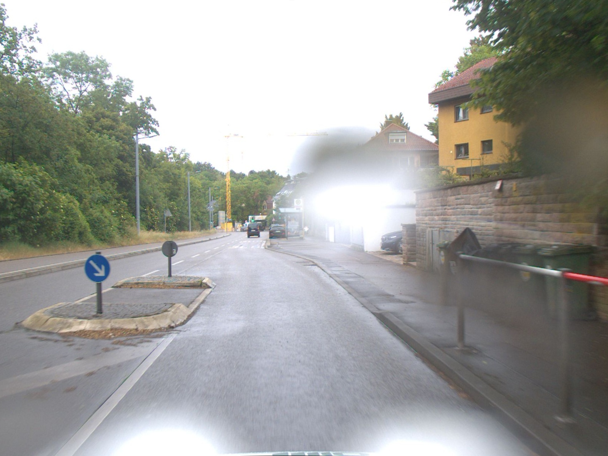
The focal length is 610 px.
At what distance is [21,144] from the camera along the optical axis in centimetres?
3732

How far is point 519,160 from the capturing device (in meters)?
10.0

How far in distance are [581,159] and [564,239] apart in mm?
1909

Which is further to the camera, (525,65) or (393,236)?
(393,236)

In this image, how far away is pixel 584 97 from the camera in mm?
9609

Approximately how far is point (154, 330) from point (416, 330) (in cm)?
366

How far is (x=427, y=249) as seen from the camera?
18741 millimetres

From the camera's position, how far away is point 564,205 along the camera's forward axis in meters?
10.3

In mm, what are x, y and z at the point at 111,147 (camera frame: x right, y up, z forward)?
(-16710, 6671, 52813)

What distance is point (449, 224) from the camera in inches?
654

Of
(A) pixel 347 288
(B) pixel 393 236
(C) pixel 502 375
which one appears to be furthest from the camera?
(B) pixel 393 236

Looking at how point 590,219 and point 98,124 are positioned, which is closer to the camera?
point 590,219

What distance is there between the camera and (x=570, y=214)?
397 inches

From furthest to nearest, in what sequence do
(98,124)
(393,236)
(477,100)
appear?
(98,124) > (393,236) > (477,100)

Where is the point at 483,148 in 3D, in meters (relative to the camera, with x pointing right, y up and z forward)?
(12.27, 5.20, 42.23)

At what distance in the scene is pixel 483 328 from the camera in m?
8.41

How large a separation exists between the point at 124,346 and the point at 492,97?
801cm

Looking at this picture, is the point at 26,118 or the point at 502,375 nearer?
the point at 502,375

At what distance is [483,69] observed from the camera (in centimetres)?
1071

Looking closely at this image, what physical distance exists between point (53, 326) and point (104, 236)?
31837 millimetres

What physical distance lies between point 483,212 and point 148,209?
51446mm

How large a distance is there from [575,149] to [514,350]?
359cm

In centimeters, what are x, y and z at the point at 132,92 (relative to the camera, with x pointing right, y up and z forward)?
(-1835, 1375, 6507)
